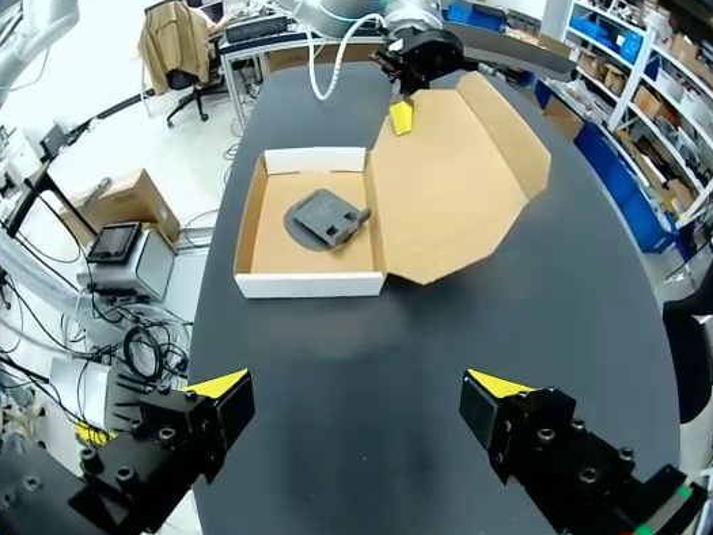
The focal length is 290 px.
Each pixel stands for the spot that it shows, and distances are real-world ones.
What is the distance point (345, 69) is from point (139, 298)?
3.617 feet

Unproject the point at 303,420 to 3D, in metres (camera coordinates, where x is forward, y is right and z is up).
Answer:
(0.226, -0.048, -0.136)

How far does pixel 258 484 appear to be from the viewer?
19.1 centimetres

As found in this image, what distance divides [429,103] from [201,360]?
383 millimetres

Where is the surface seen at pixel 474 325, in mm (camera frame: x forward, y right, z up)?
(274, 122, -59)

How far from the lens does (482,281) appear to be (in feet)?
0.987

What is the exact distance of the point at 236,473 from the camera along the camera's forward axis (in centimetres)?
19.5

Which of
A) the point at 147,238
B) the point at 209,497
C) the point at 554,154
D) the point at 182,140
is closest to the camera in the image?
the point at 209,497

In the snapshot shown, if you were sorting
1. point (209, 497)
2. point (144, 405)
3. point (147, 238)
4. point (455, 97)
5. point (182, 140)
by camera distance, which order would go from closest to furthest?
point (144, 405)
point (209, 497)
point (455, 97)
point (147, 238)
point (182, 140)

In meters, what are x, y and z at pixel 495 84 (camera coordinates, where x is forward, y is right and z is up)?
(0.632, 0.395, 0.532)

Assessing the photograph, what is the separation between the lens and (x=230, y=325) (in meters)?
0.271

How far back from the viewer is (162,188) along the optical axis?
1493 mm

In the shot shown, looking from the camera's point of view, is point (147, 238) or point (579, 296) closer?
point (579, 296)

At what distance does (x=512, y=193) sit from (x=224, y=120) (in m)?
2.325

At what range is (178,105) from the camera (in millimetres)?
1948

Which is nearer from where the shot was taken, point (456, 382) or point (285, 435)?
point (285, 435)

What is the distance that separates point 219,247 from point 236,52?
4.259 ft

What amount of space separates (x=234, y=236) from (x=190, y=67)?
2.180m

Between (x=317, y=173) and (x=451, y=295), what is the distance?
24.4 cm

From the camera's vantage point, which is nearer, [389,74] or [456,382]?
[456,382]

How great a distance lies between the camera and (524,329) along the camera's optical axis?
0.887ft

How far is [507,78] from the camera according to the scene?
210.0 centimetres

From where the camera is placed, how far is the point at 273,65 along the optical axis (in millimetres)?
1241
